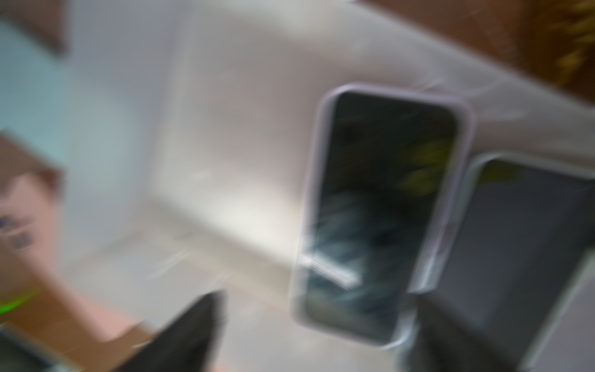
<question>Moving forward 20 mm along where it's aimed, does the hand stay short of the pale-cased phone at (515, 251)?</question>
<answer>Yes.</answer>
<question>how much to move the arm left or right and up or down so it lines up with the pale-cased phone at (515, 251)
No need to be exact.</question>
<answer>Right: 123 mm and up: 2 mm.</answer>
